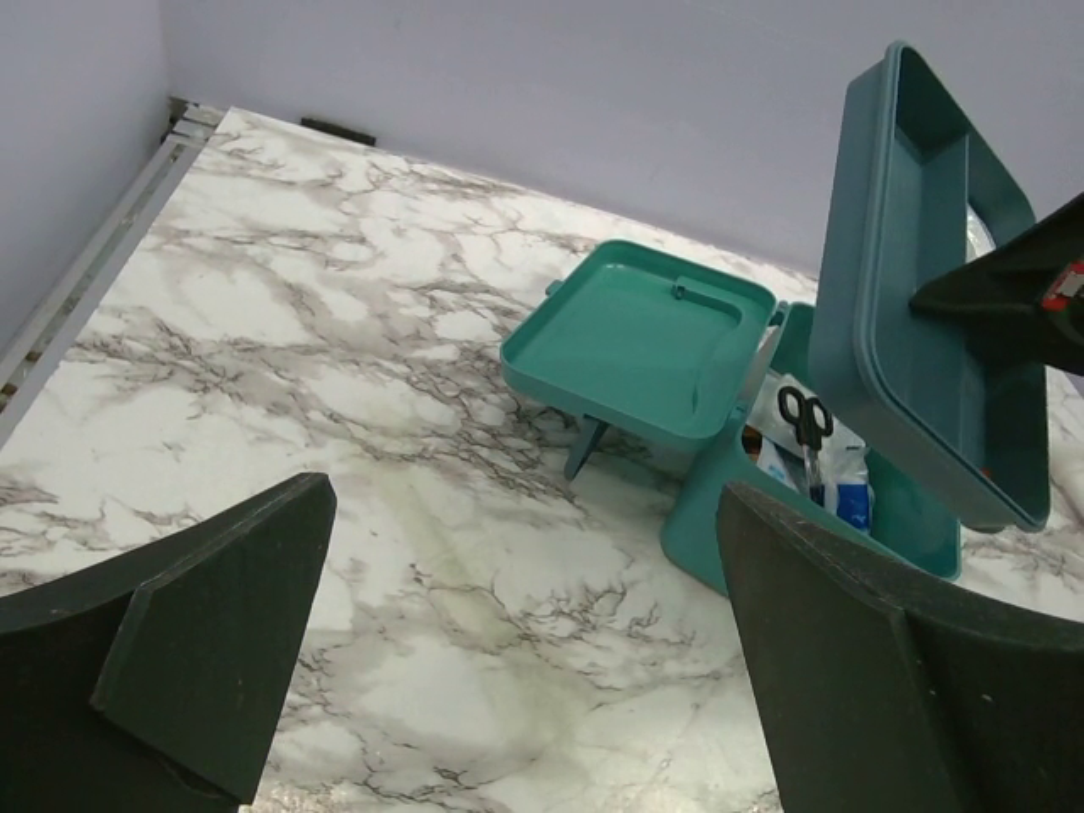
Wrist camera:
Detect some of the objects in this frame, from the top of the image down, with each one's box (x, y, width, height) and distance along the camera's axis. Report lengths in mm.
1. teal plastic box: [501, 242, 459, 351], 516 mm
2. black scissors: [777, 386, 56, 120], 526 mm
3. blue white package: [757, 437, 41, 54], 500 mm

